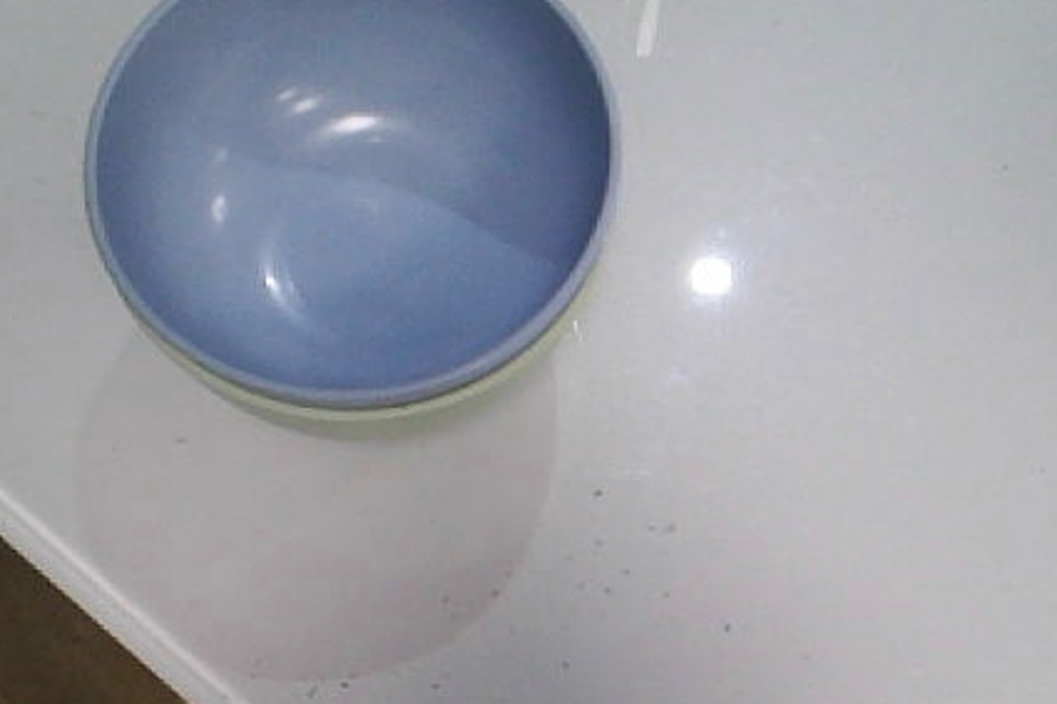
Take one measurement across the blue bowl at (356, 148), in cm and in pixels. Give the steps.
Physical span ≈ 13.2 cm
Edge pixels: (88, 177), (613, 177)
Apparent span = 613 - 88 = 525 px
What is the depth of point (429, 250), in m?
0.363
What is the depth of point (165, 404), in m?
0.363
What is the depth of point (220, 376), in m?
0.295
